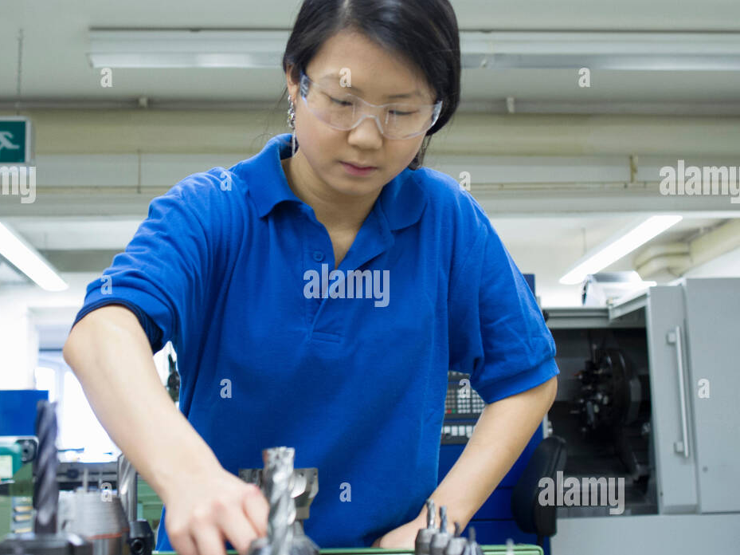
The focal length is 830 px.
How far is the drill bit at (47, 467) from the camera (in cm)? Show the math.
Edge pixels: (48, 400), (44, 534)
Actual size ≈ 9.5 cm
Apparent size = sqrt((48 - 44)^2 + (534 - 400)^2) = 134 px
Depth = focal length * actual size / apparent size = 830 * 9.5 / 134 = 58.8 cm
